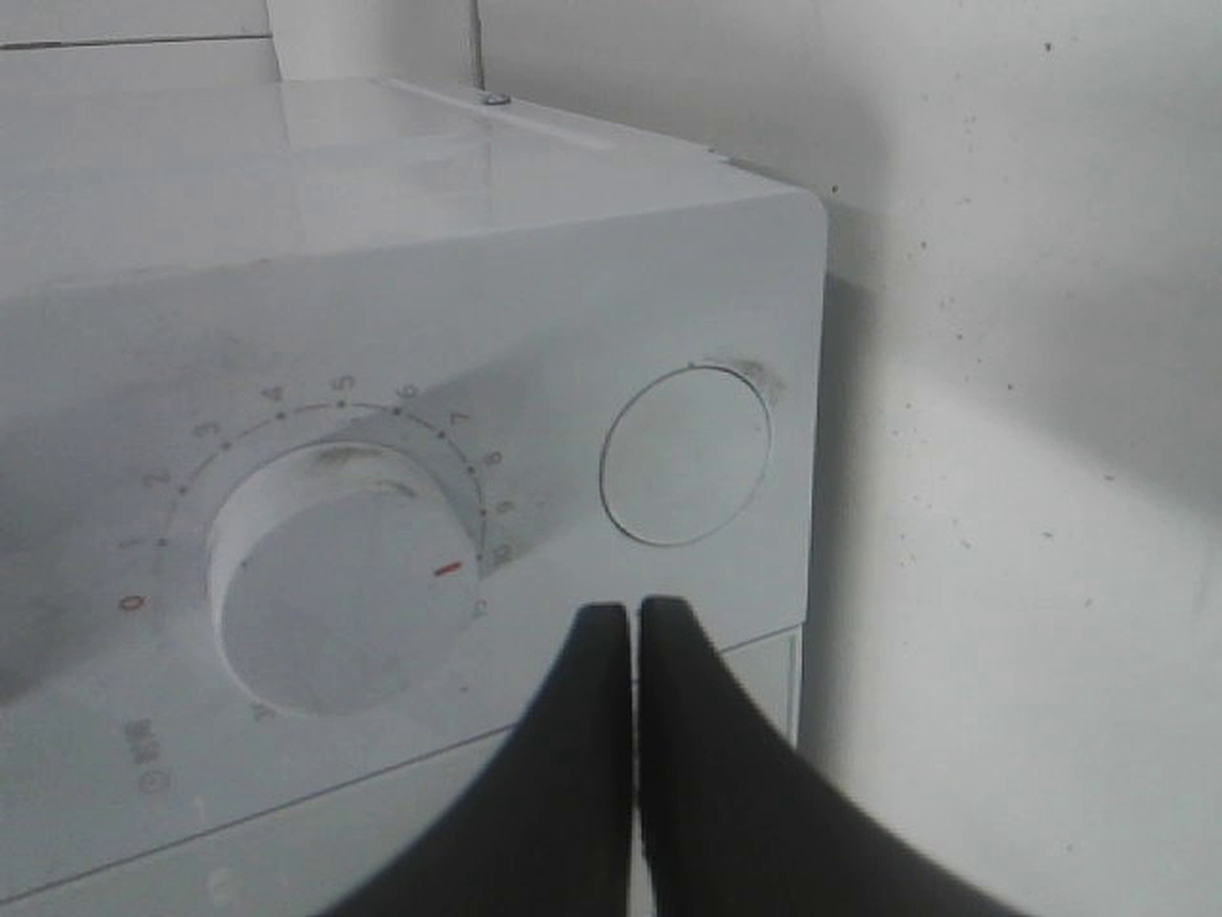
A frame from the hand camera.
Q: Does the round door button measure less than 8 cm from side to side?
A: Yes
